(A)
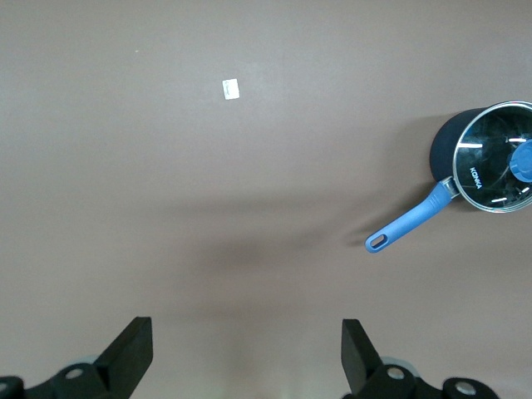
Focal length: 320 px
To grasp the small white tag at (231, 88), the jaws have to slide left.
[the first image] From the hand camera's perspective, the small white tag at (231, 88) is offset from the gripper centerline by 21.9 centimetres up.
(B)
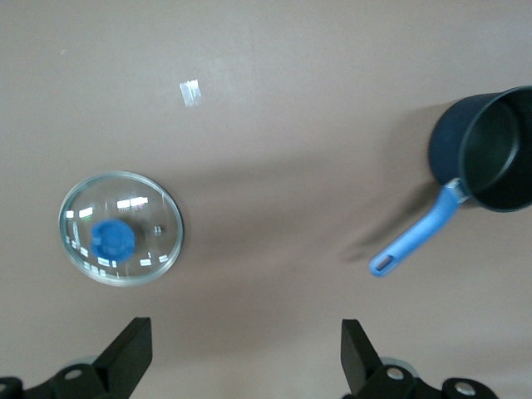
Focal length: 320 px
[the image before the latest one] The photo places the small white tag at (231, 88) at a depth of 53.2 centimetres.
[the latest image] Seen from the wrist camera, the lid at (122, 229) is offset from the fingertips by 18.3 centimetres to the left.
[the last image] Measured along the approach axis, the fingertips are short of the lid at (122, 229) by 26.0 centimetres.
